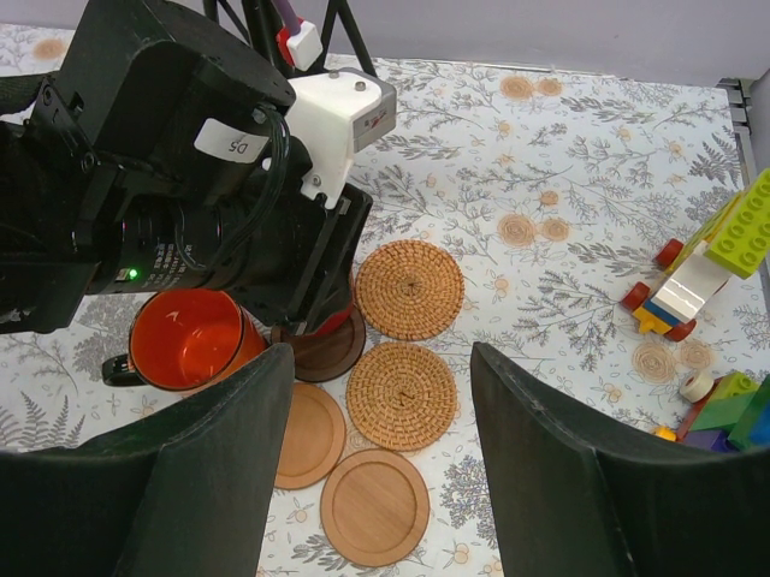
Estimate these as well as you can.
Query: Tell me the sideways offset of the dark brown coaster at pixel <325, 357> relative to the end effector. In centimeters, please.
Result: Maybe 5cm left.
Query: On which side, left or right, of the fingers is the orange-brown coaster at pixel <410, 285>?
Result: Confirmed: right.
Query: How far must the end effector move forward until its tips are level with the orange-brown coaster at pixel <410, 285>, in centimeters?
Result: Looks like 22cm.
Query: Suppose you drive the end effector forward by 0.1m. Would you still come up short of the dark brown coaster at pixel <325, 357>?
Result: Yes.
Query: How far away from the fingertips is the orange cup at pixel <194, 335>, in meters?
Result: I'd put it at 0.32m.
